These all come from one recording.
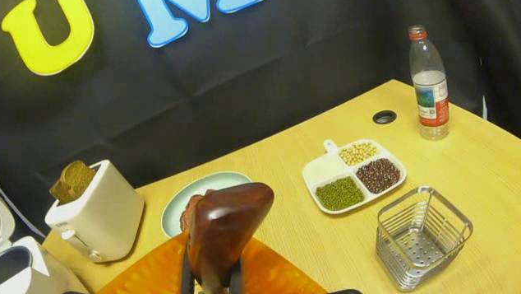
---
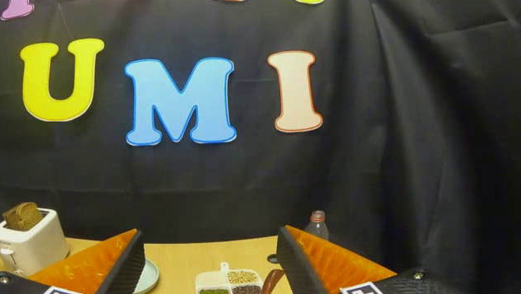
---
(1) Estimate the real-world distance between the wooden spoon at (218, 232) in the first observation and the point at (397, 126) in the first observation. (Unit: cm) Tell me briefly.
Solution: About 49.3 centimeters, straight-line.
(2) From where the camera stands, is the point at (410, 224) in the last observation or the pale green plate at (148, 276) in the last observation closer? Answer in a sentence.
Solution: I'd say the pale green plate at (148, 276) in the last observation.
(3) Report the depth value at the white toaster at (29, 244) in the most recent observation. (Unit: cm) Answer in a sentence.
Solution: I'd estimate 37.5 centimeters.
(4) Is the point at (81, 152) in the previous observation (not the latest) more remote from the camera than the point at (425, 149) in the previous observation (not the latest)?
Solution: yes
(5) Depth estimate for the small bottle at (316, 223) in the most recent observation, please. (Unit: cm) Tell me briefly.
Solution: 52.2 centimeters or so.
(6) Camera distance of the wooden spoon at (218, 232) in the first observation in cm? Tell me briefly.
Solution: Estimated at 8.7 centimeters.
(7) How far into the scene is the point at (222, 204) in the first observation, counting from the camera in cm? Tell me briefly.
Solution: Approximately 8.7 centimeters.
